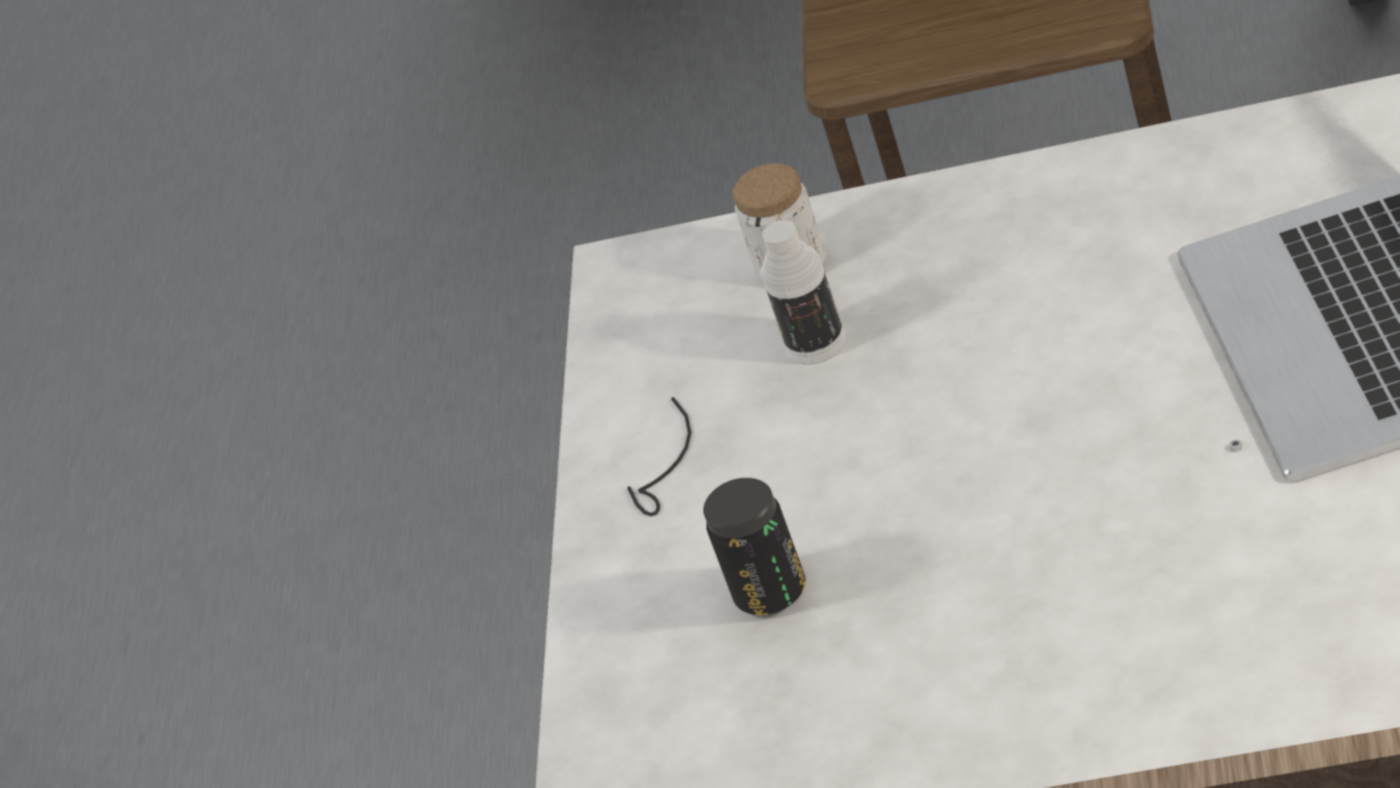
Query: For this image, is the jar at column 753, row 546 less than 100 cm away from the camera?
[A] No [B] Yes
Result: [A]
Query: For this image, is the spot at column 945, row 489 less than 100 cm away from the camera?
[A] Yes [B] No
Result: [B]
Query: For this image, is the spot at column 658, row 750 less than 100 cm away from the camera?
[A] No [B] Yes
Result: [A]
Query: For this image, is the bottle at column 800, row 296 less than 100 cm away from the camera?
[A] Yes [B] No
Result: [B]
Query: For this image, is the spot at column 1239, row 374 less than 100 cm away from the camera?
[A] Yes [B] No
Result: [B]
Query: For this image, is the spot at column 618, row 352 less than 700 cm away from the camera?
[A] Yes [B] No
Result: [A]
Query: Relative to the camera, is the spot at column 653, row 500 farther off than the spot at column 411, row 641?
[A] Yes [B] No
Result: [B]
Query: What depth would a depth sensor at the camera report for the spot at column 1348, row 194?
[A] 590 cm [B] 281 cm
Result: [B]
